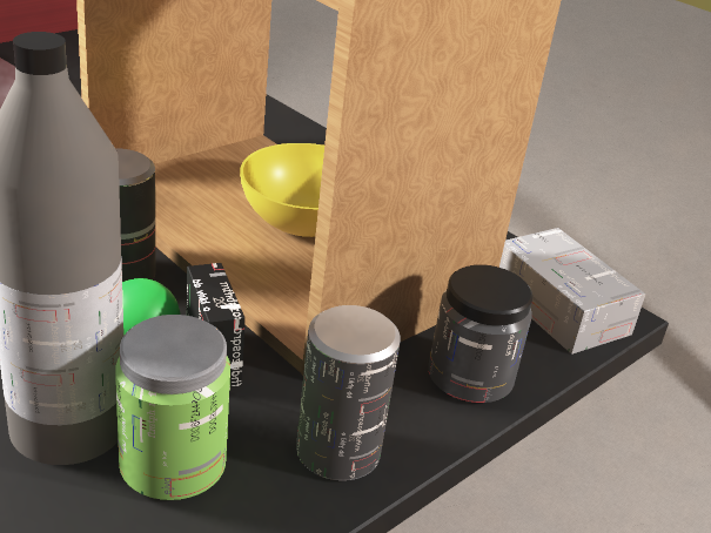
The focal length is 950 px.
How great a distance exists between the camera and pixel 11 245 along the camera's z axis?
0.59 meters

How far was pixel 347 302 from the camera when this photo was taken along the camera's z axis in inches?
30.83

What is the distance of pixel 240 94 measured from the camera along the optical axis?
110.3 cm

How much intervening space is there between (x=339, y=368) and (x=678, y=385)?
1.92 metres

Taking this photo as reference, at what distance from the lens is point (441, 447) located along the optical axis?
29.87 inches

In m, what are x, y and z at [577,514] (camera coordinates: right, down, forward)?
(0.460, 0.515, 1.974)

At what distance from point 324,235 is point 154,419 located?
0.19 m

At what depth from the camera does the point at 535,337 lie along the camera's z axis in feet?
2.94

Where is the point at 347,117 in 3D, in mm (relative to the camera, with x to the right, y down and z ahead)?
(-6, -106, 675)

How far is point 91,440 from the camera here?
2.285 ft

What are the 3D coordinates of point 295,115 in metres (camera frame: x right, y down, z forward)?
(-0.079, -0.200, 1.251)

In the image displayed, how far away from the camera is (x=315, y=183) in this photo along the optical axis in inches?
40.73

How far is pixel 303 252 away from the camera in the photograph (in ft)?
3.11

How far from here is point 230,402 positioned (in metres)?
0.78

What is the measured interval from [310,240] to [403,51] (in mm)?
326

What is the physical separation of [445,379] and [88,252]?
0.33m

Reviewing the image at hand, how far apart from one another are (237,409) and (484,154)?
29.9 cm

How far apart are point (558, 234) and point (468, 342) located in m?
0.24
